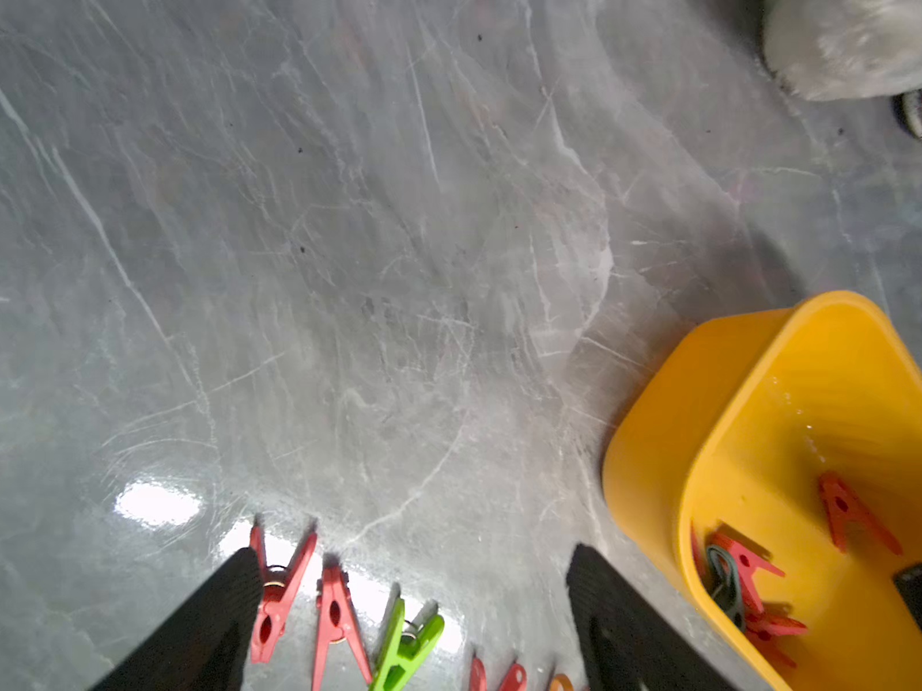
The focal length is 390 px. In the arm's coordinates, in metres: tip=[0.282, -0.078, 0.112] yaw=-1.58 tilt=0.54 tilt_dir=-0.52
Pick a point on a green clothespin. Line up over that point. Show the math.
Green clothespin: at (404, 653)
Where the gripper would land: (366, 454)
Gap right in the image ≈ 0.018 m
Gap up in the image ≈ -0.095 m
Image right, in the arm's axes = (cos(yaw), sin(yaw)) = (cos(-1.58), sin(-1.58)) = (-0.009, -1.000)
Image up, in the arm's axes = (-sin(yaw), cos(yaw)) = (1.000, -0.009)
Move = gap right × image right + gap up × image up = 0.018 × (-0.009, -1.000) + (-0.095) × (1.000, -0.009) = (-0.095, -0.017) m
Goal = tip + move = (0.282, -0.078) + (-0.095, -0.017) = (0.187, -0.095) m
Length of the move = √((-0.095)² + (-0.017)²) = 0.097 m
Lined up before the move (within 0.02 m)? 0.097 ≥ 0.02, so no
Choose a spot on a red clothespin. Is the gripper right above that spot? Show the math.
Red clothespin: at (846, 509)
Where the gripper would land: (366, 454)
Gap right in the image ≈ 0.327 m
Gap up in the image ≈ -0.057 m
Image right, in the arm's axes = (cos(yaw), sin(yaw)) = (cos(-1.58), sin(-1.58)) = (-0.009, -1.000)
Image up, in the arm's axes = (-sin(yaw), cos(yaw)) = (1.000, -0.009)
Move = gap right × image right + gap up × image up = 0.327 × (-0.009, -1.000) + (-0.057) × (1.000, -0.009) = (-0.060, -0.326) m
Goal = tip + move = (0.282, -0.078) + (-0.060, -0.326) = (0.222, -0.404) m
Length of the move = √((-0.060)² + (-0.326)²) = 0.331 m
Lined up (within 0.02 m)? 0.331 ≥ 0.02, so no
